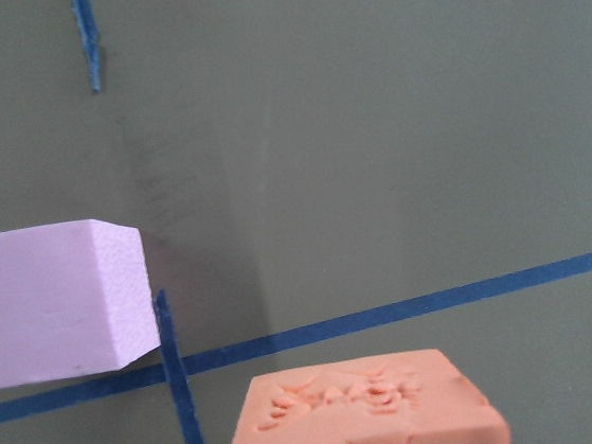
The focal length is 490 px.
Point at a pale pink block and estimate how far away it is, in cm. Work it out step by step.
Position in the image: (76, 304)
Edge pixels: (58, 224), (81, 375)
Span in the image = sqrt((81 - 58)^2 + (375 - 224)^2) = 153 px
Actual span: about 6.1 cm
Distance from the camera = focal length * actual span / span in the image = 490 * 6.1 / 153 = 19.5 cm
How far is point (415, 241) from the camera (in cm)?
26.9
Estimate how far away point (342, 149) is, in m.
0.267
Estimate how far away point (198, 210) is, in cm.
25.9
